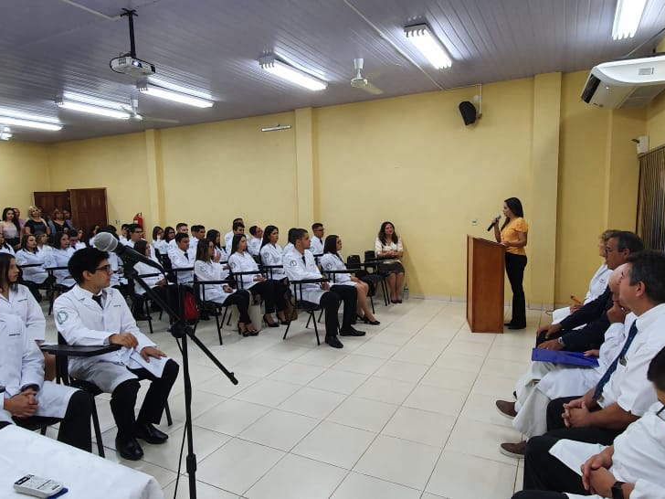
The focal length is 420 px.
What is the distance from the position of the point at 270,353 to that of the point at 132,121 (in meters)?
5.62

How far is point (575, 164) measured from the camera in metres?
5.30

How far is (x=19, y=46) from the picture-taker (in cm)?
424

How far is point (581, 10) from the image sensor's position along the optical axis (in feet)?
11.5

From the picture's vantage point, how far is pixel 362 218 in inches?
271

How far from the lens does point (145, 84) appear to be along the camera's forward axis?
4.87m

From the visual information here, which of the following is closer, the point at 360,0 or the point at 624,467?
the point at 624,467

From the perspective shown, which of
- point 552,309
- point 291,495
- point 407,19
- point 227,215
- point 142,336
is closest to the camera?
point 291,495

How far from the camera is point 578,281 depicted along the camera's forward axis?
5.48m

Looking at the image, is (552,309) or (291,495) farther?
(552,309)

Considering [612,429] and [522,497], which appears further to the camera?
[612,429]

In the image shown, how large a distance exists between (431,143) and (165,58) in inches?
143

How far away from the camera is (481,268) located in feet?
15.2

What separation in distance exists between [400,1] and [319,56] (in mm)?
1409

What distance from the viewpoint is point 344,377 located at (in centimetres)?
363

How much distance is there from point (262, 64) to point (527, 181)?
370 centimetres

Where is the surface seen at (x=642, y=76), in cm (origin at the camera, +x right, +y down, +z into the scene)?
(265, -147, 349)

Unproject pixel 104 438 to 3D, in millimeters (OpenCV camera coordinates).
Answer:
(-1463, 1218, 2804)

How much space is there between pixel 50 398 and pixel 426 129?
5508 millimetres

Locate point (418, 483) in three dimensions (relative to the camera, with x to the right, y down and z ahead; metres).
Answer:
(0.46, 1.23, 2.20)

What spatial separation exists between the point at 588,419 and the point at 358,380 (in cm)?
206

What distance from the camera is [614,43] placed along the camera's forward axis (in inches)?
167

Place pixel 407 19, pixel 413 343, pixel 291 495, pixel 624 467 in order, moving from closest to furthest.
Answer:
pixel 624 467
pixel 291 495
pixel 407 19
pixel 413 343
